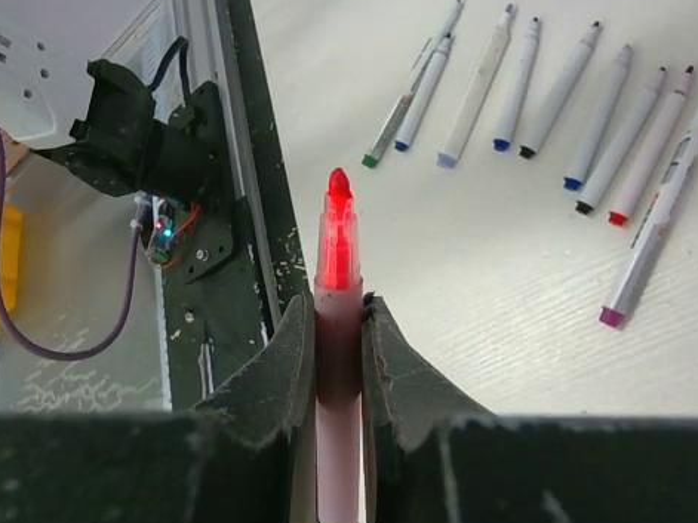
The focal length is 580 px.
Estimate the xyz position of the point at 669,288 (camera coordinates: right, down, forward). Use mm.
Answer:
(150, 12, 270)

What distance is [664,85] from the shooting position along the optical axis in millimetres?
292

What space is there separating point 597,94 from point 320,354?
0.256 meters

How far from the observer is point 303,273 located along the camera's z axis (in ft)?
1.429

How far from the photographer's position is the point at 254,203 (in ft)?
1.593

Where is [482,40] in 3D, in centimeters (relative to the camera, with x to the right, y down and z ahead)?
(8.7, -14.4, 37.1)

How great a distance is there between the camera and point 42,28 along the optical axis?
704mm

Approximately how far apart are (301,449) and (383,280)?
0.307m

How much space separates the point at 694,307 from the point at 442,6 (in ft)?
0.852

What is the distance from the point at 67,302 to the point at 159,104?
0.243 m

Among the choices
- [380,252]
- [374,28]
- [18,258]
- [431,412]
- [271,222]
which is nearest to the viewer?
[431,412]

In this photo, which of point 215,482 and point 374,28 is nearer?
point 215,482

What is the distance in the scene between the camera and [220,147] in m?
0.516

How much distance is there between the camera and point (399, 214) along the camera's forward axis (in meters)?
0.382

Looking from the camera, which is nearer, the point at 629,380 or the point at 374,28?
the point at 629,380

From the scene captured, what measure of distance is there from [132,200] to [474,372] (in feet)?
1.414

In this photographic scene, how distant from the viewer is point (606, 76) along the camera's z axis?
30.7cm

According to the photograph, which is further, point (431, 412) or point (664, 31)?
point (664, 31)

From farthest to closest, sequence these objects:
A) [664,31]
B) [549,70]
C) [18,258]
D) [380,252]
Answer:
[18,258]
[380,252]
[549,70]
[664,31]

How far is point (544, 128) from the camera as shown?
0.324 metres

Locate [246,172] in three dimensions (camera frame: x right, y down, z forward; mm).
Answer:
(-89, -77, 499)

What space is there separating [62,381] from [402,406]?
61.8 centimetres

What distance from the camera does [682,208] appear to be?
274 mm
